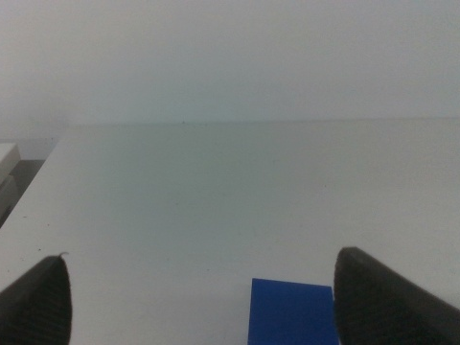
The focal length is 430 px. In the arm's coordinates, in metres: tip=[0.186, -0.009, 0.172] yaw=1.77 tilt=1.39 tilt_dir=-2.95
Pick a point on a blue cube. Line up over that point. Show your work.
Blue cube: pixel (292, 311)
Spot straight below the gripper: below the image
Offset right in the image ≈ 0.063 m
Offset up in the image ≈ 0.098 m
Image right, in the arm's axes = (cos(yaw), sin(yaw)) = (cos(1.77), sin(1.77)) = (-0.198, 0.980)
Image up, in the arm's axes = (-sin(yaw), cos(yaw)) = (-0.980, -0.198)
Move = offset right × image right + offset up × image up = 0.063 × (-0.198, 0.980) + 0.098 × (-0.980, -0.198) = (-0.109, 0.042) m
New position = tip + move = (0.186, -0.009) + (-0.109, 0.042) = (0.077, 0.033) m
Length of the move = √((-0.109)² + 0.042²) = 0.117 m
Lined up before moving (within 0.02 m)? 0.117 ≥ 0.02, so no
